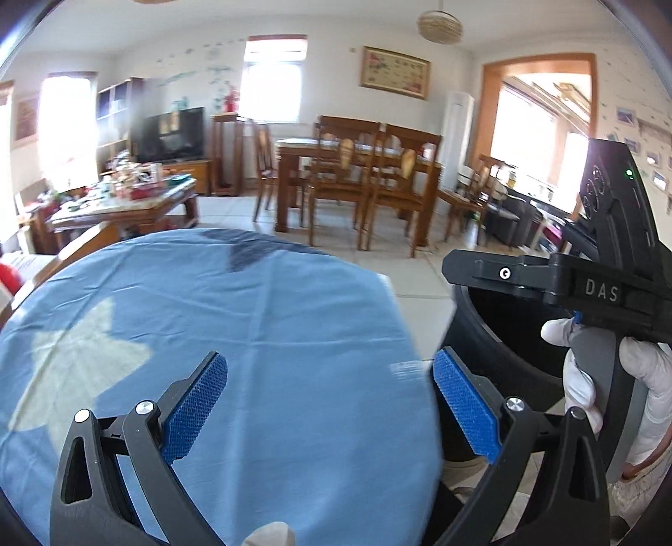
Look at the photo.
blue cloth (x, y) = [251, 336]
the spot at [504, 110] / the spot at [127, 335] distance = 460 centimetres
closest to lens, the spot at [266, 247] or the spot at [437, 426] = The spot at [437, 426]
